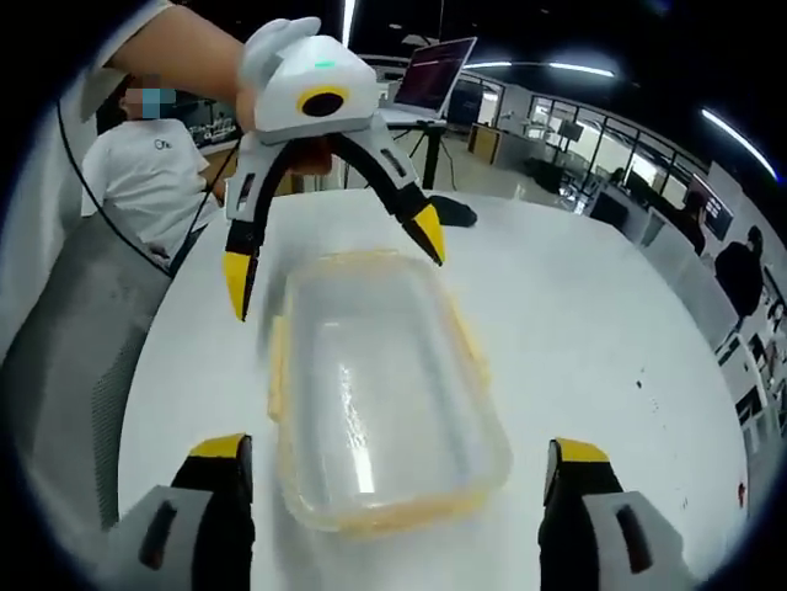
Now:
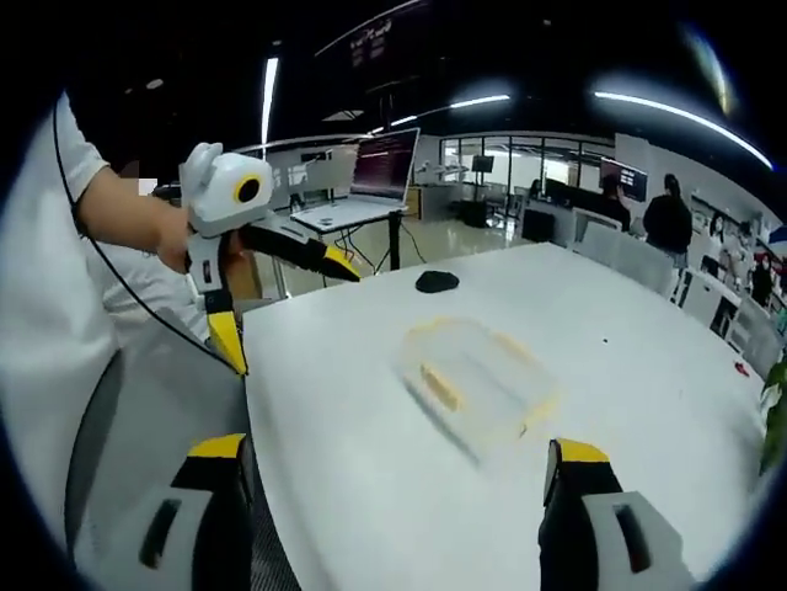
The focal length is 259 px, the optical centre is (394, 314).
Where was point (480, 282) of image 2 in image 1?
[501, 230]
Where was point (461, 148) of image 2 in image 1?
[553, 110]
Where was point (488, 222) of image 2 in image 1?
[560, 190]
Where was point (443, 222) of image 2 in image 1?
[514, 173]
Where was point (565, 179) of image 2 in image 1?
[649, 180]
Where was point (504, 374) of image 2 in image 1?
[458, 375]
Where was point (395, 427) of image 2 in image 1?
[254, 387]
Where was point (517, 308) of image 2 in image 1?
[537, 281]
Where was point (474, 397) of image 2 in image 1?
[385, 391]
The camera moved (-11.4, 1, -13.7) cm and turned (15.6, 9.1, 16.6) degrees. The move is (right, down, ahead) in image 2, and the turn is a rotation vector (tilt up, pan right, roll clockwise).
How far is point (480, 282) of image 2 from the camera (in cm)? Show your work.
In image 1: (501, 230)
Lens distortion: too large to triangulate
Depth ≈ 60.9 cm
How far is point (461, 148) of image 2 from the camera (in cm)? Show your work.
In image 1: (553, 110)
Lens distortion: too large to triangulate
Depth ≈ 480.5 cm
